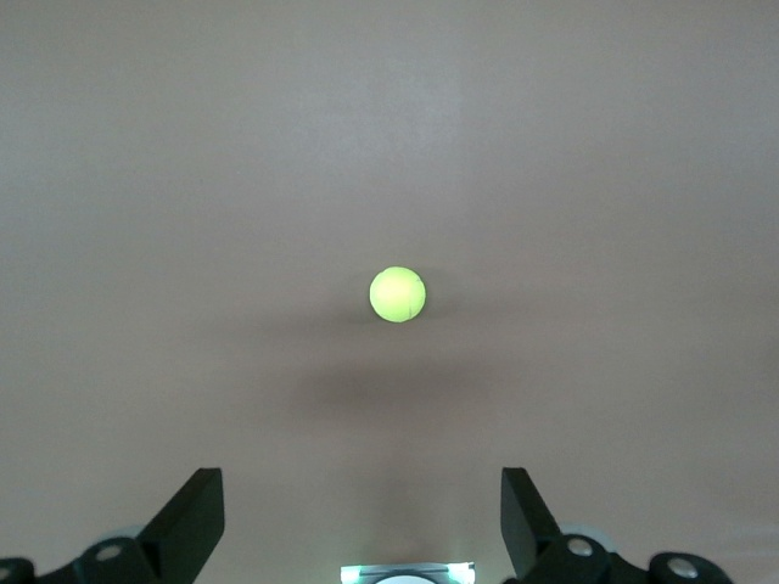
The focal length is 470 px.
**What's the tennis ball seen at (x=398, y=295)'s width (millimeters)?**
64 millimeters

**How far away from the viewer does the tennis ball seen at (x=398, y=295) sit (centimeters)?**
54.1 centimeters

